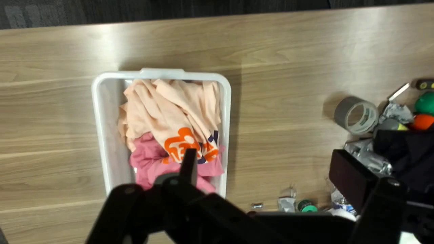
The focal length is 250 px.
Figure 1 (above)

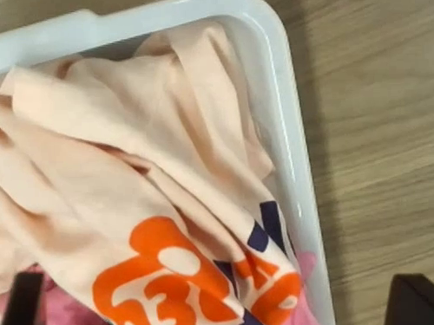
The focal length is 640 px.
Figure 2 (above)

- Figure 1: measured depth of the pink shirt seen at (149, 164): 61.9 cm
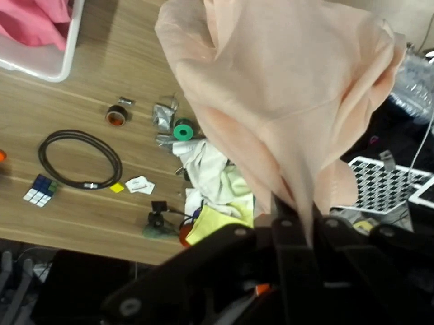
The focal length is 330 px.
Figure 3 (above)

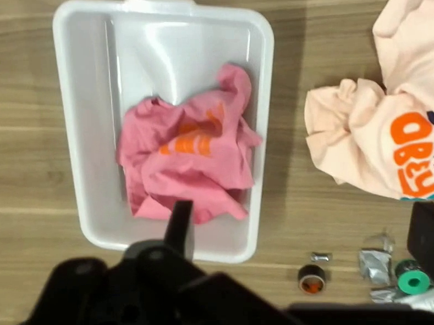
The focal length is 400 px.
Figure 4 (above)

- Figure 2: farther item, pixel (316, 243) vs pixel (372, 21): Pixel (372, 21)
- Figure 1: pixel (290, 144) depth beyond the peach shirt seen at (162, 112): 17.9 cm
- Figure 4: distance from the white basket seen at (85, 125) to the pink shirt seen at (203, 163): 18.2 cm
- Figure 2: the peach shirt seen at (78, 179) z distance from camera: 32.5 cm
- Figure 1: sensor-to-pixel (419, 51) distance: 60.8 cm
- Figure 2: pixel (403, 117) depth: 48.2 cm
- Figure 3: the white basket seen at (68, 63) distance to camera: 63.7 cm
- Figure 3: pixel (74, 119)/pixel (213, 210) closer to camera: Pixel (74, 119)
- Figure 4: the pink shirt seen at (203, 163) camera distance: 54.8 cm
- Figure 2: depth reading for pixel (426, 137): 49.0 cm
